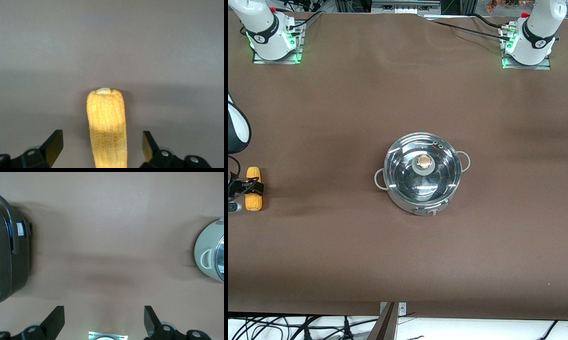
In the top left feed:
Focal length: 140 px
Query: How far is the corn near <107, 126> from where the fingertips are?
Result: 10 mm
